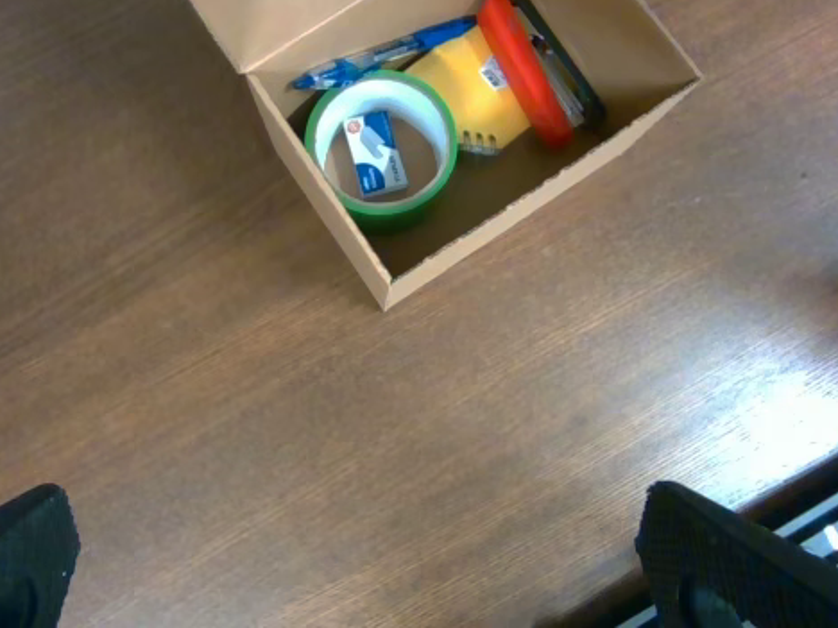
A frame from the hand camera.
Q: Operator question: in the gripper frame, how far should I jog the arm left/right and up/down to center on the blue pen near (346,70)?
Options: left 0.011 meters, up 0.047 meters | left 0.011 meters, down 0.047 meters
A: left 0.011 meters, up 0.047 meters
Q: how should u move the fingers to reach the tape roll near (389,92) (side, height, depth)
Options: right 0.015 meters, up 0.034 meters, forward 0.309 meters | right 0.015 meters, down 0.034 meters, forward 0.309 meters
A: right 0.015 meters, up 0.034 meters, forward 0.309 meters
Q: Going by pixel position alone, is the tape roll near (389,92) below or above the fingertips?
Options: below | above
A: above
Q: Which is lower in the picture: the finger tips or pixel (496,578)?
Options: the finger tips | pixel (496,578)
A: pixel (496,578)
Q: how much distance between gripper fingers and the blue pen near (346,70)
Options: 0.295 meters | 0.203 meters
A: 0.295 meters
